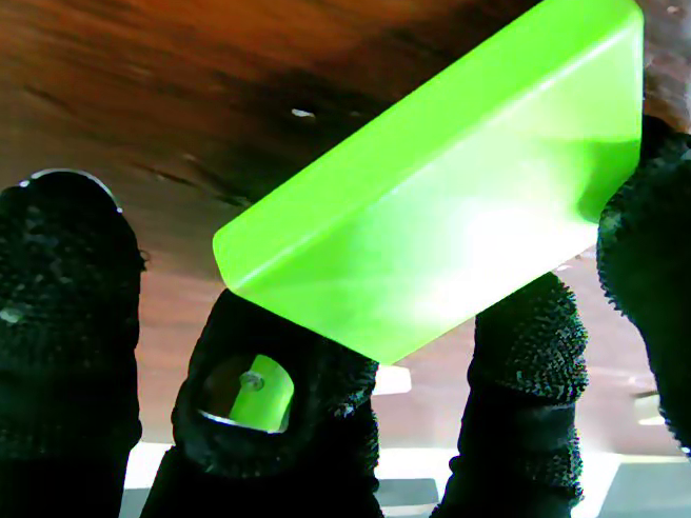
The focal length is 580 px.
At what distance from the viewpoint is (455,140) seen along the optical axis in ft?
0.200

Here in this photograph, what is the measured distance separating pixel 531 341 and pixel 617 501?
2.481 feet

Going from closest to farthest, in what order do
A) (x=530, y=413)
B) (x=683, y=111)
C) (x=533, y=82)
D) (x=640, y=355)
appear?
1. (x=533, y=82)
2. (x=683, y=111)
3. (x=530, y=413)
4. (x=640, y=355)

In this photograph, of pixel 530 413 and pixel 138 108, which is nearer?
pixel 138 108

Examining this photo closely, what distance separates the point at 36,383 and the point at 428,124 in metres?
0.062

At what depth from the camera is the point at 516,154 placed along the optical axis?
0.212ft

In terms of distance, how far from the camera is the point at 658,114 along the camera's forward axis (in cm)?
8.3

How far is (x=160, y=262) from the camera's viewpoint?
12.4 cm

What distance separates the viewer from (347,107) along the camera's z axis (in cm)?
7.8

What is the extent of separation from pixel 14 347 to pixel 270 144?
0.045 metres

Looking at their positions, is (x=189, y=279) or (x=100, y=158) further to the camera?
(x=189, y=279)

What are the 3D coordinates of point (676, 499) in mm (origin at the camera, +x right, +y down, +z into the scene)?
(448, 327, 818)

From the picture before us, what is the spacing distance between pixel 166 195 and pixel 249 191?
0.56 inches

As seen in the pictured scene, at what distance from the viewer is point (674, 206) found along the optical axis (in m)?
0.070

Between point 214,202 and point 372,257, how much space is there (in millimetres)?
39

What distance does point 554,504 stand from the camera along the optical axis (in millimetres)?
111

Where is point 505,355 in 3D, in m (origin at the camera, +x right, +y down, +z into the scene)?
(0.031, 0.019, 0.115)

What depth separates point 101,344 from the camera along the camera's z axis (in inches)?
3.18

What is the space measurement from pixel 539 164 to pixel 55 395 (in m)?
0.071

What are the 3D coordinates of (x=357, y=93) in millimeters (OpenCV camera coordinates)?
(1, -22, 75)

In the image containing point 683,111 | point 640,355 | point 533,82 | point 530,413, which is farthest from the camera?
point 640,355

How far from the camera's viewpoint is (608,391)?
29.0 centimetres

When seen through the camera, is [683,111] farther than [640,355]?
No
